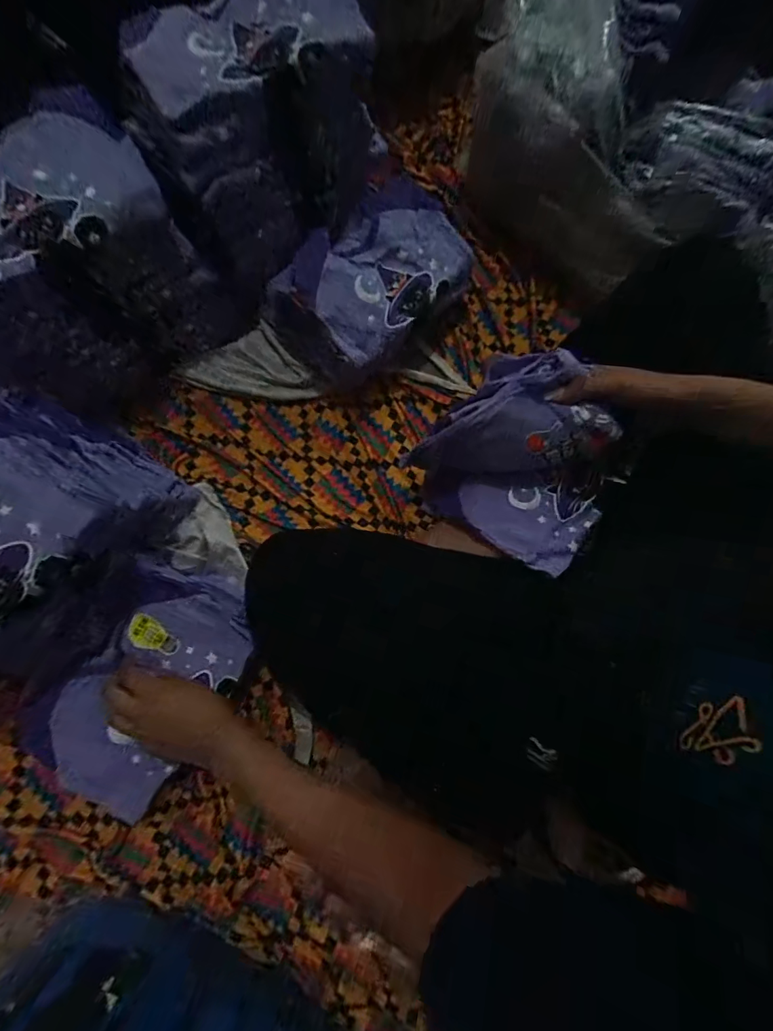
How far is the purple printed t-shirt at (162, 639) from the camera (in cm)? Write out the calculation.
Opposite edges: (215, 575), (77, 795)
Real size ≈ 28.3 cm
Size in the image = √((215 − 77)² + (795 − 575)²) = 260 px
Focal length ≈ 430 px
Distance = focal length × real size ÷ size in the image = 430 × 28.3 ÷ 260 = 46.8 cm
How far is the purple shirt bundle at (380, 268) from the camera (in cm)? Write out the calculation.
Opposite edges: (292, 356), (444, 211)
Real size ≈ 26.5 cm
Size in the image = √((444 − 292)² + (356 − 211)²) = 210 px
Distance = focal length × real size ÷ size in the image = 430 × 26.5 ÷ 210 = 54.3 cm
